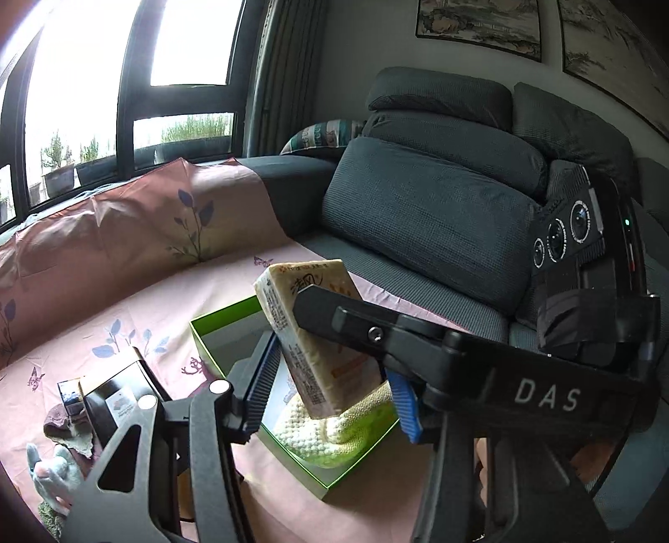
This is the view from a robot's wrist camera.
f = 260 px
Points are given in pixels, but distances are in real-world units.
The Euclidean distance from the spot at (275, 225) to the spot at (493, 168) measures 27.2 in.
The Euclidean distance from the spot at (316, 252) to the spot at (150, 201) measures 17.9 in.
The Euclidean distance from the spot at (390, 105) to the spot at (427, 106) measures 5.6 in.
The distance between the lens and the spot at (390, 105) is 30.9 in.
